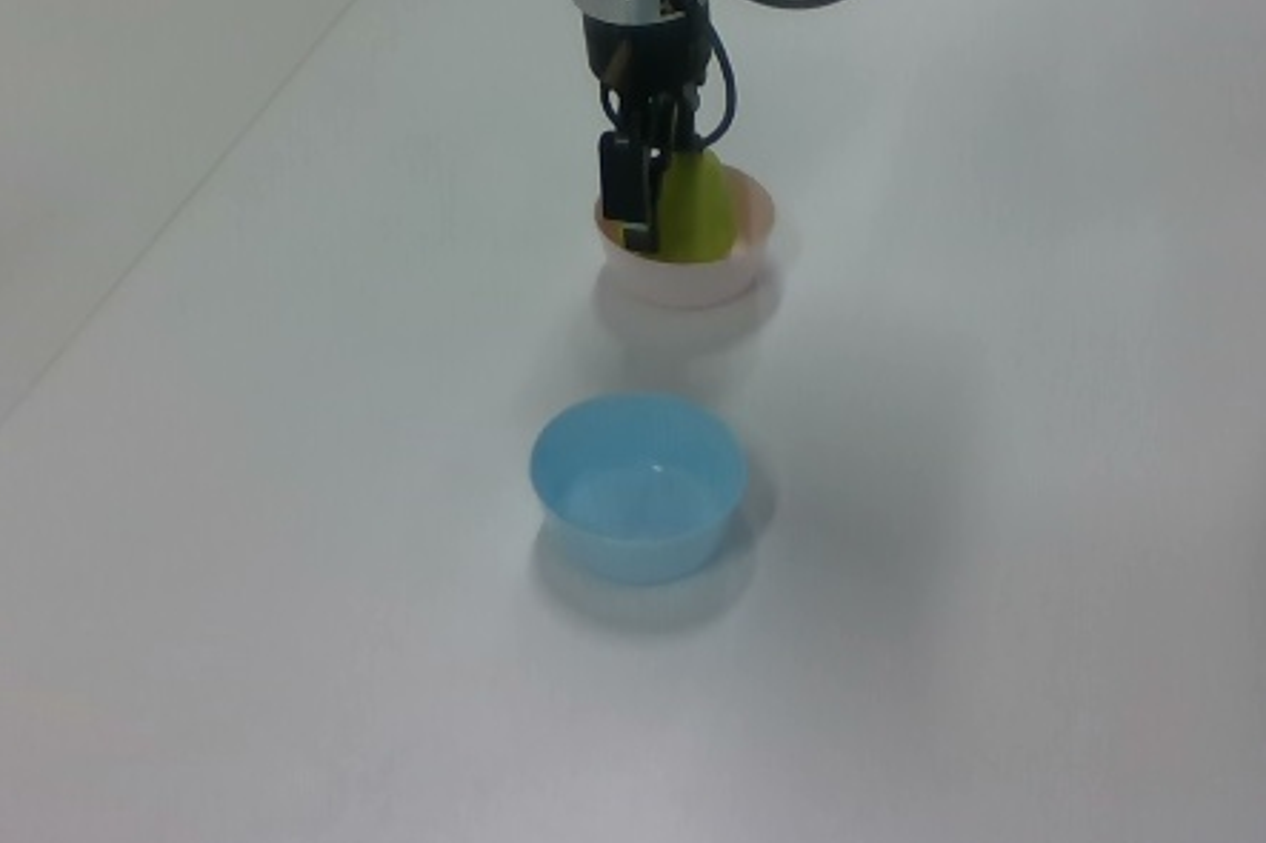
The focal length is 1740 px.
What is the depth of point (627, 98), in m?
1.010
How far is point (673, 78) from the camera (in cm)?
99.8
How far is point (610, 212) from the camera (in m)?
1.024
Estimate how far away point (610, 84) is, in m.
1.011
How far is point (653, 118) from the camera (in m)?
1.016
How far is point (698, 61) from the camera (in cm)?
100.3
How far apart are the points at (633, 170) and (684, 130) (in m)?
0.128
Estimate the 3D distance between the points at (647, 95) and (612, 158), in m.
0.042
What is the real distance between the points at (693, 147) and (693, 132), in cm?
1.2
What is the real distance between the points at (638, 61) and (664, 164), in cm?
7.4
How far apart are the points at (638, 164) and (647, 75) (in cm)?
5.1
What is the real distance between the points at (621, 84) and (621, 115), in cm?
2.2
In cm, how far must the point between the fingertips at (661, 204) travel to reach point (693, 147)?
4.7
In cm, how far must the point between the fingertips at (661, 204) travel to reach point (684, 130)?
5.1
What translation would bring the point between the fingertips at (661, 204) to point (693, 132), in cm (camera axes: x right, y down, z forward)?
2.1, -4.6, 1.0
